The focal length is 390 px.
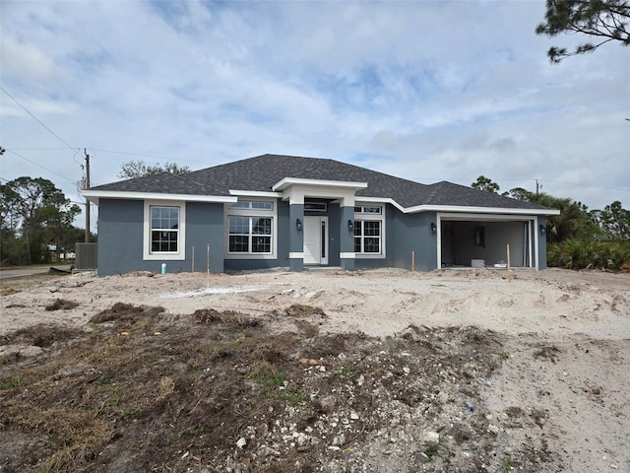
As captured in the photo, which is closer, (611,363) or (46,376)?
(46,376)

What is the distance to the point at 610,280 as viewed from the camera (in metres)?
12.9

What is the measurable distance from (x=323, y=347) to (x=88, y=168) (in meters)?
28.4

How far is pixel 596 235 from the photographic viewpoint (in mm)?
23094

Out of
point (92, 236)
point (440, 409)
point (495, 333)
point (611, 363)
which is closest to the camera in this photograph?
point (440, 409)

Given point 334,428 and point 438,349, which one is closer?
point 334,428

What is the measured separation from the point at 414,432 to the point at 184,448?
2.04m

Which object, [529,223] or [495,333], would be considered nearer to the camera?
[495,333]

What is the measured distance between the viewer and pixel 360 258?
17297 millimetres

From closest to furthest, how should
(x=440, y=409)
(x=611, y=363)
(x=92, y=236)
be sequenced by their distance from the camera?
(x=440, y=409) → (x=611, y=363) → (x=92, y=236)

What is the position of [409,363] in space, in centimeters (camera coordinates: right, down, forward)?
(120, 159, 493)

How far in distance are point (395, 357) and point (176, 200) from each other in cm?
1123

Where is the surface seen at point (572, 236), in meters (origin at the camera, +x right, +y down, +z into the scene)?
(13.32, -0.03, 20.25)

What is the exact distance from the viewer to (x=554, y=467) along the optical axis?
322 centimetres

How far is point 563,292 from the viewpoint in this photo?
9305mm

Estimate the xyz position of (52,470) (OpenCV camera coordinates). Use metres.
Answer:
(-1.95, 1.74, 2.92)

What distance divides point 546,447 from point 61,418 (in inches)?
172

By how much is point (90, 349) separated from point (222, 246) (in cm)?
926

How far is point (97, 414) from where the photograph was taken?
12.0 ft

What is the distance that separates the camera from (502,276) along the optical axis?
13828 millimetres

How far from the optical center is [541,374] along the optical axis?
4820mm

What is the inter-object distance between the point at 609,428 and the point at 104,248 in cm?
1406

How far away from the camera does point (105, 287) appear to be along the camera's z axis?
1112 centimetres
